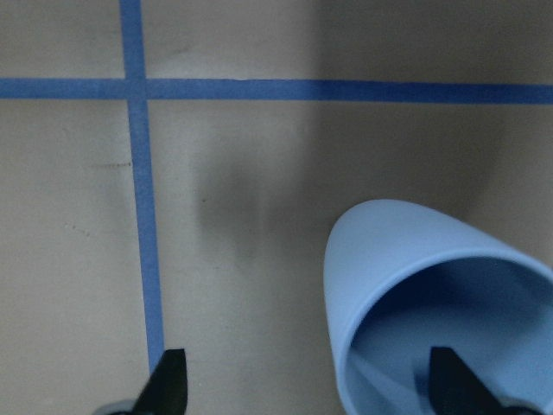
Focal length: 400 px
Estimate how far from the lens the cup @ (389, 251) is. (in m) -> 0.137 meters
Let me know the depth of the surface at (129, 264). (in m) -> 0.224 meters
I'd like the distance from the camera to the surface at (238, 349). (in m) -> 0.243 meters
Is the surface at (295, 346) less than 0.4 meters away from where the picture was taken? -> Yes
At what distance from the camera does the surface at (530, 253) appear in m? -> 0.231 meters
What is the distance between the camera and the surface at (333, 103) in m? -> 0.202 meters
